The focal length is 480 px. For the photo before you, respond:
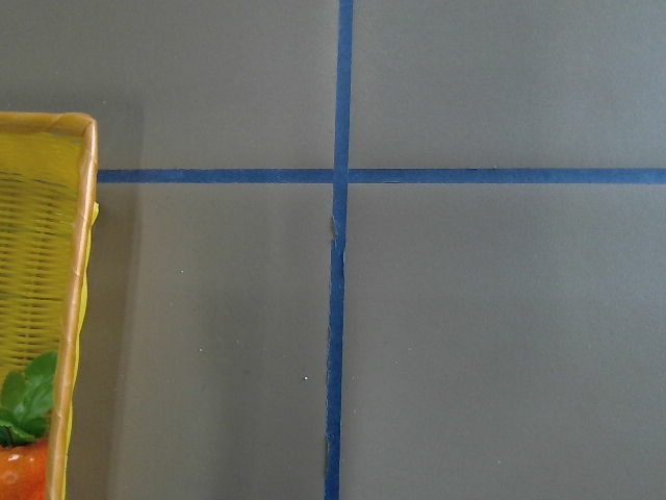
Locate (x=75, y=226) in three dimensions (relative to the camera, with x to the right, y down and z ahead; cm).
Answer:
(-15.5, -1.3, 28.7)

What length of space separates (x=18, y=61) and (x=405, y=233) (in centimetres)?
32.7

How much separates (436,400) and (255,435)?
127mm

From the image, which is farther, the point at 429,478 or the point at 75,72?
the point at 75,72

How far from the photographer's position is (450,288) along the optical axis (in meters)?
0.327

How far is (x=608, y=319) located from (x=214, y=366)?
0.878 feet

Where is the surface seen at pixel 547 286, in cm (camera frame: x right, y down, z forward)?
(14.2, 2.6, 32.0)

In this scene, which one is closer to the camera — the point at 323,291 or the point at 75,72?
the point at 323,291

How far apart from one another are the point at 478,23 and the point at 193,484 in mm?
379

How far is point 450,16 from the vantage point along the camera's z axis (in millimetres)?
338

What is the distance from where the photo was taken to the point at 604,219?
12.56 inches

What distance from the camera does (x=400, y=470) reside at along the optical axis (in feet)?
1.060

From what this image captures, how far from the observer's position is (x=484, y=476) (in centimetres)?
31.7

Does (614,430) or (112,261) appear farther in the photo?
(112,261)

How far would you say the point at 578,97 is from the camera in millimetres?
326

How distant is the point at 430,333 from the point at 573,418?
10.6 centimetres

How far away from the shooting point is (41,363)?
0.334 m

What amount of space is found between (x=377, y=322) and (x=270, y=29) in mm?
225

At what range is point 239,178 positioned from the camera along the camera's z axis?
34.6cm

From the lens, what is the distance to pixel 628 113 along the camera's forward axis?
321 millimetres

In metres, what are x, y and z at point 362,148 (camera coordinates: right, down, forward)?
(0.020, -0.071, 0.339)
